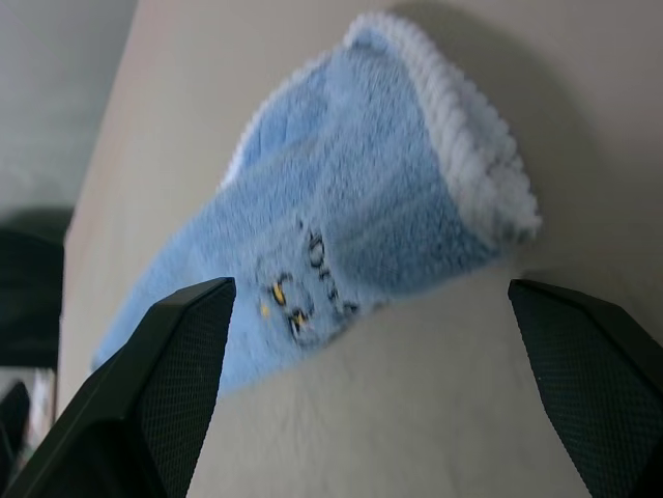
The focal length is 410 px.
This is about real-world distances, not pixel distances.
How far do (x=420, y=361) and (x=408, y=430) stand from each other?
22mm

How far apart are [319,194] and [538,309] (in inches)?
2.72

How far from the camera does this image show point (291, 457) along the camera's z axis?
170 millimetres

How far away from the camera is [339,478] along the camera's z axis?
148mm

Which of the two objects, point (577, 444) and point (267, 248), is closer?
point (577, 444)

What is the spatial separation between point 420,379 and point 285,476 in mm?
88

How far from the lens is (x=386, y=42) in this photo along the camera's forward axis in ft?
0.351

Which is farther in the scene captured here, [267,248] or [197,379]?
[267,248]

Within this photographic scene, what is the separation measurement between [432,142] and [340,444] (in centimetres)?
11.4

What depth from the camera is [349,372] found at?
14.9 centimetres

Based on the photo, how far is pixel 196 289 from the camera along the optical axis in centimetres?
9.1

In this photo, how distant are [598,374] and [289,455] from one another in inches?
5.39

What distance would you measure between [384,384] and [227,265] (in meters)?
0.078

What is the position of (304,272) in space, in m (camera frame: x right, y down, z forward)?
(-0.007, 0.008, 0.132)

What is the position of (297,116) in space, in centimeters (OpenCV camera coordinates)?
(-1.0, -4.5, 13.9)

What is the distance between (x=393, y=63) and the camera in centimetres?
10.5

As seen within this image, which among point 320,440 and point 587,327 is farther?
point 320,440

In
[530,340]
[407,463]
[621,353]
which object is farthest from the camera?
[407,463]

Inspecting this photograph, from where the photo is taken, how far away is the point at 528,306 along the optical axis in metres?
0.089

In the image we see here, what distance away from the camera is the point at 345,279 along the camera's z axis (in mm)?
116

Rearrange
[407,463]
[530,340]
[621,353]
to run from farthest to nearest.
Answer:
[407,463]
[530,340]
[621,353]

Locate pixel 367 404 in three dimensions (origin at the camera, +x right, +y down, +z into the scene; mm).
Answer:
(14, 54, 141)

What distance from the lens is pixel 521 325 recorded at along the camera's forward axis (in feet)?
0.294
